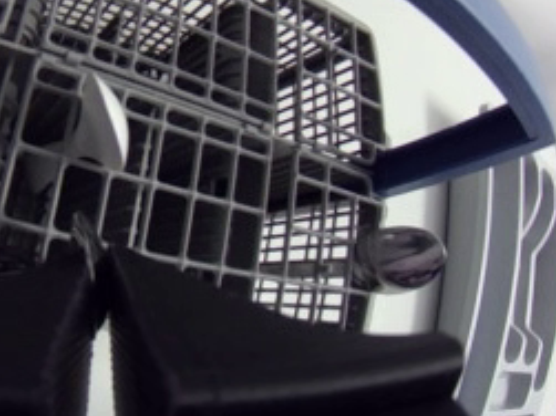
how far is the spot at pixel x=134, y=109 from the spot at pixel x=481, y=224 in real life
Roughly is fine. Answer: 37 centimeters
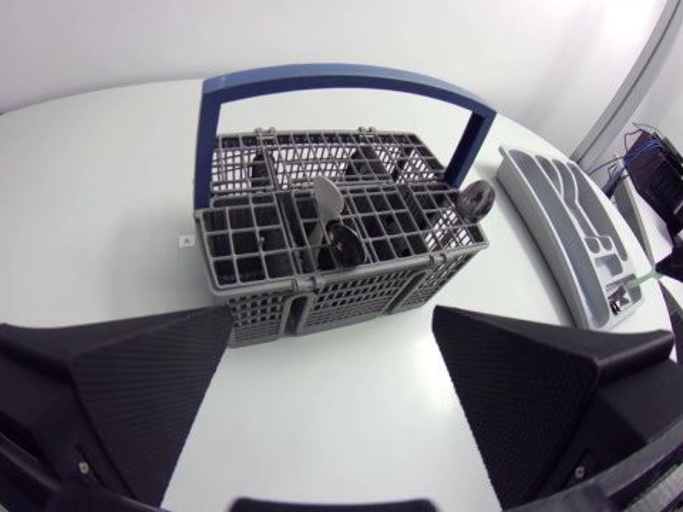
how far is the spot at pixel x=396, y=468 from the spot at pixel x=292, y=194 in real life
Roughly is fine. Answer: 25 centimeters
